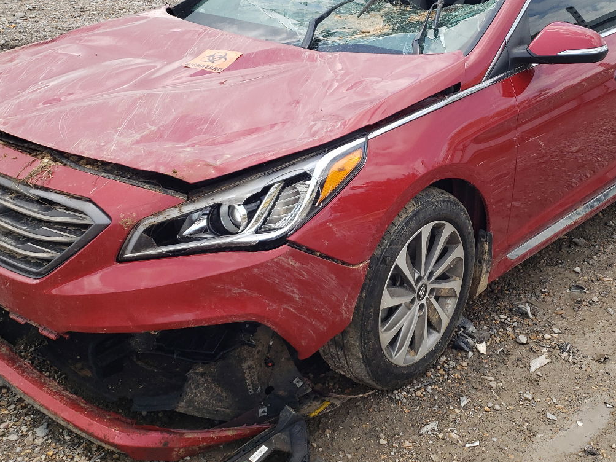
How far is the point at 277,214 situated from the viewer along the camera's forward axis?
219 cm

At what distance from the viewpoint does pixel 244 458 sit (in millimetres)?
2338

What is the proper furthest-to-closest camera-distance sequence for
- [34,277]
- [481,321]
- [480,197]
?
[481,321] > [480,197] > [34,277]

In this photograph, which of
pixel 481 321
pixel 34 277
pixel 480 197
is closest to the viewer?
pixel 34 277

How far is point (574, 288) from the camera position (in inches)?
144

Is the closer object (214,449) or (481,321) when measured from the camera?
(214,449)

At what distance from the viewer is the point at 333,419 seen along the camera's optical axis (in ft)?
8.90

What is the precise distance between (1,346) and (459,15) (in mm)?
2179

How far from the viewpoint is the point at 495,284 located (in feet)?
12.1

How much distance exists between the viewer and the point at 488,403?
2.83m

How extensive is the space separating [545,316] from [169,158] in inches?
81.9

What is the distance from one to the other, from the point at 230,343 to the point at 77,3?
38.1 feet

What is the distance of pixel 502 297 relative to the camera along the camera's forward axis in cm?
355

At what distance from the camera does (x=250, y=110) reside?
242 cm

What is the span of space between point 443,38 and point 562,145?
787 millimetres

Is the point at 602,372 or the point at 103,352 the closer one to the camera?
the point at 103,352

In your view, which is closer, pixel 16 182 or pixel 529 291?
pixel 16 182

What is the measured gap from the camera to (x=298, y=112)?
7.87ft

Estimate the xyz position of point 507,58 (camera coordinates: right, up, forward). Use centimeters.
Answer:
(81, 70, 283)

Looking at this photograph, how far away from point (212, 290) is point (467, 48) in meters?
1.41

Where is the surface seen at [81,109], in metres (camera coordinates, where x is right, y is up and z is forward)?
(-0.76, 0.41, 2.49)

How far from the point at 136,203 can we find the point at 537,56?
168 centimetres

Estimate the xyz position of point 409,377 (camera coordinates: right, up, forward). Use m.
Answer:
(0.39, -0.56, 2.76)
